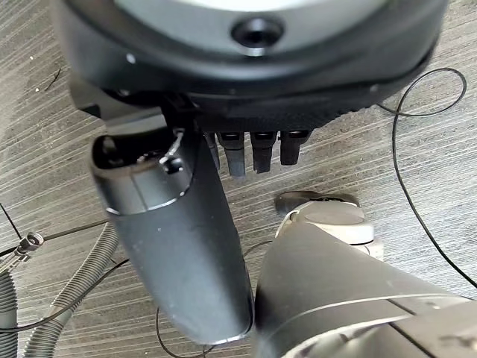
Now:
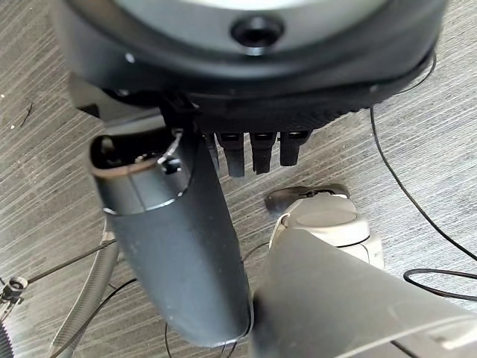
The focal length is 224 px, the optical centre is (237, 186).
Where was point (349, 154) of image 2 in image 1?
[365, 167]
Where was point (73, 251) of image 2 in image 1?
[78, 220]
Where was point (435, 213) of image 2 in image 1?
[440, 238]
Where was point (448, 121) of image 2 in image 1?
[467, 150]
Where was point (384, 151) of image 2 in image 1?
[401, 170]
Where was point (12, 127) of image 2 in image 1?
[36, 90]
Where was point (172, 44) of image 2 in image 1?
on the gripper
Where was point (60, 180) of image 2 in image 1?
[77, 149]
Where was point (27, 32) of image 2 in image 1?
out of view
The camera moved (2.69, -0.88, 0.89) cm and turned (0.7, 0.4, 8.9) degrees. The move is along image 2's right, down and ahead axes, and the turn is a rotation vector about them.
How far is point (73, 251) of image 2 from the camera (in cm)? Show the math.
Match in image 1: (78, 220)
Lens distortion: small
Corrected for the turn = (78, 220) rotated by (-0.7, -0.4, -8.9) degrees = (83, 247)
Disparity in x = 83 - 73 = 10 px
Pixels from centre = 83 - 237 = -154 px
Depth = (focal length × move right - pixels from centre × move ahead) / disparity = (224 × 2.69 - (-154) × 0.89) / 10 = (602.56 - (-137.06)) / 10 = 739.62 / 10 = 74.0 cm
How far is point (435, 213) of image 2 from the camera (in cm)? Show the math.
Match in image 1: (440, 238)
Lens distortion: small
Corrected for the turn = (440, 238) rotated by (-0.7, -0.4, -8.9) degrees = (443, 209)
Disparity in x = 443 - 435 = 8 px, too small to triangulate
Estimated depth ≈ 49.9 cm
